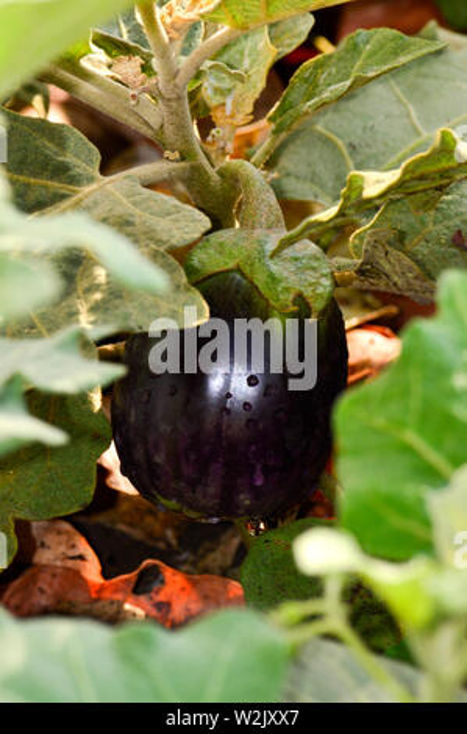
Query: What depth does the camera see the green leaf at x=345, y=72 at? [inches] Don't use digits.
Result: Twenty-six inches.
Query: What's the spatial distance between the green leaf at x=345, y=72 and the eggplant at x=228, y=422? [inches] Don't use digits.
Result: Eight inches.
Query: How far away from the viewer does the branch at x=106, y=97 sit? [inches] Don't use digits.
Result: Twenty-four inches.
